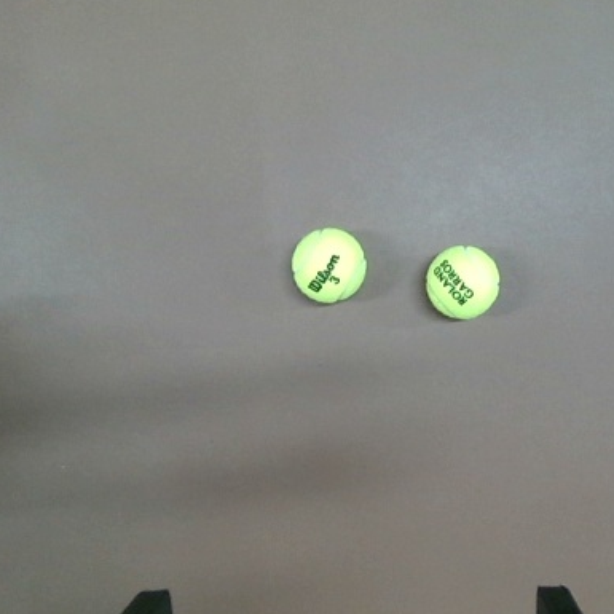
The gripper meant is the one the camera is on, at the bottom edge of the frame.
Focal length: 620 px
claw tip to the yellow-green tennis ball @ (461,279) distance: 420mm
